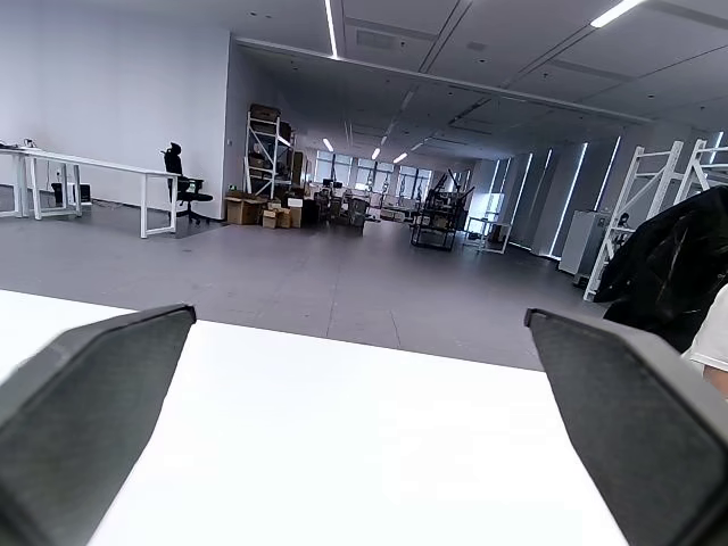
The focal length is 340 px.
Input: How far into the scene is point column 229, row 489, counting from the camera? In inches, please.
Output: Point column 229, row 489 lies at roughly 8.5 in from the camera.
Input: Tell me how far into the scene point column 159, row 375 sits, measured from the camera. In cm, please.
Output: In camera coordinates, point column 159, row 375 has a depth of 8.4 cm.
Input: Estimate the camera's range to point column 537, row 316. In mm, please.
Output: Point column 537, row 316 lies at roughly 93 mm from the camera.
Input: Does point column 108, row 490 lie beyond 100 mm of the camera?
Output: Nope
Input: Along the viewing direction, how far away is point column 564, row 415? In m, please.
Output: Along the camera's viewing axis, point column 564, row 415 is 0.081 m out.
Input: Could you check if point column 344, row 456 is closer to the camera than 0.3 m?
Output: Yep
